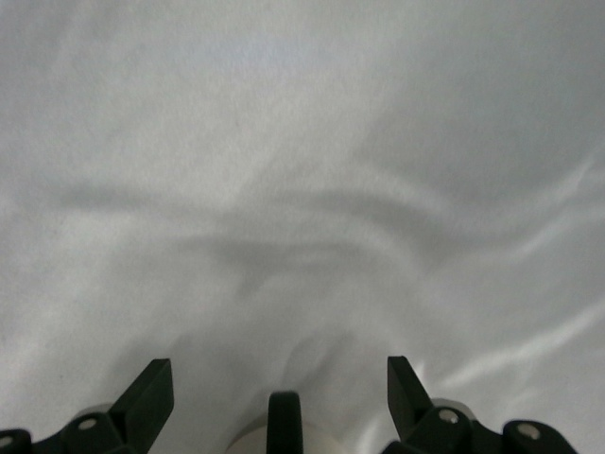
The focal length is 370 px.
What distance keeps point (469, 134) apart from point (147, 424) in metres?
0.201

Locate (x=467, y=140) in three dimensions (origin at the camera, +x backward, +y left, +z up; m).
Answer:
(-0.200, -0.089, 0.048)

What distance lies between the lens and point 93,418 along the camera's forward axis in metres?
0.106

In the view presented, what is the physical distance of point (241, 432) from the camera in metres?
0.222

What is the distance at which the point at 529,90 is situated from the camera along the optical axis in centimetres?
19.7

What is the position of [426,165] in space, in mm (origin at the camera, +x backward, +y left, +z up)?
(-201, -67, 35)

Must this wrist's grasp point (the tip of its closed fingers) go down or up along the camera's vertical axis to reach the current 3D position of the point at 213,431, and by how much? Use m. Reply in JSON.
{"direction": "down", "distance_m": 0.064}

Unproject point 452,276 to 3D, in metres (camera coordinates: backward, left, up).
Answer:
(-0.213, -0.086, -0.028)

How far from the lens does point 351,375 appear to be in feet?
0.725

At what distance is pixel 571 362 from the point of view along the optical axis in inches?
9.00

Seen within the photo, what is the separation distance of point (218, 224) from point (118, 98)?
8.1cm

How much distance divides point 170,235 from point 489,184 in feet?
0.588

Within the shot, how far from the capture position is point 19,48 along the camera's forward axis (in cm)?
17.8

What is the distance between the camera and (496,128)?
0.199 m

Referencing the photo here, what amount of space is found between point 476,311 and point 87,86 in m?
0.248

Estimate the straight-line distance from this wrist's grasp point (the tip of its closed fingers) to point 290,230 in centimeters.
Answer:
7.0

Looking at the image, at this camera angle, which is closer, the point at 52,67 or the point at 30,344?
the point at 52,67

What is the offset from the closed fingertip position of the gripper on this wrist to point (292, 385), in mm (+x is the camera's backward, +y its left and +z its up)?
(-56, -3, -35)

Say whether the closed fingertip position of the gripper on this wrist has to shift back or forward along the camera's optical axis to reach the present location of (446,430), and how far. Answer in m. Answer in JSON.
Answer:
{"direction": "back", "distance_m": 0.066}

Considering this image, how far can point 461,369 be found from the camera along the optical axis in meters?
0.225

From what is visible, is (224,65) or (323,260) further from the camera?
(323,260)

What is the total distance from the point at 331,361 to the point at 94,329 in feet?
0.451

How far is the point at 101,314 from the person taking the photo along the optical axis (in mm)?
204

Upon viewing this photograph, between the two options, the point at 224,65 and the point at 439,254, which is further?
the point at 439,254

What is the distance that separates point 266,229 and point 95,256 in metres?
0.094
